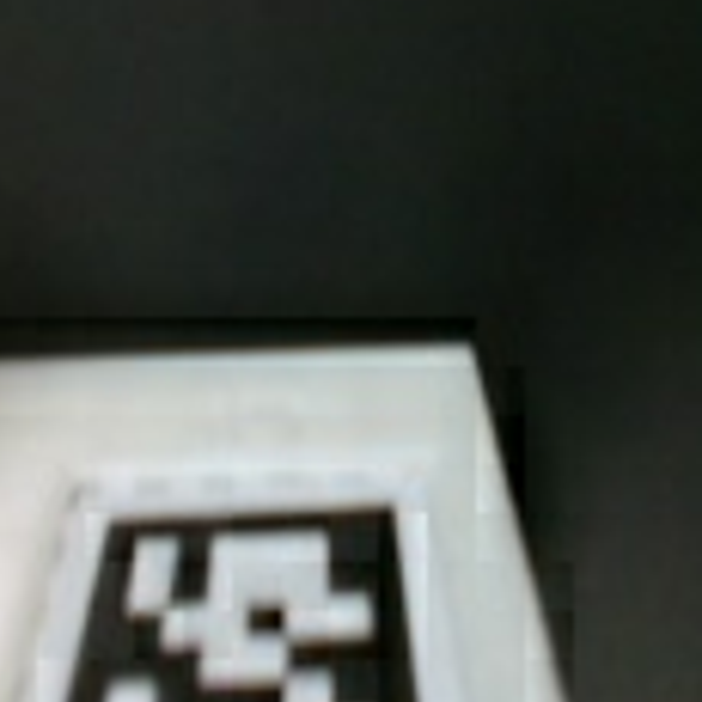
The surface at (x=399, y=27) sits 0.082 metres from the camera.
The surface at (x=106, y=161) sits 0.083 metres from the camera.
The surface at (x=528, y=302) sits 0.088 metres from the camera.
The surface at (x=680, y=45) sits 0.084 metres from the camera.
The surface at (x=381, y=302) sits 0.087 metres from the camera.
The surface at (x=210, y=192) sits 0.084 metres from the camera.
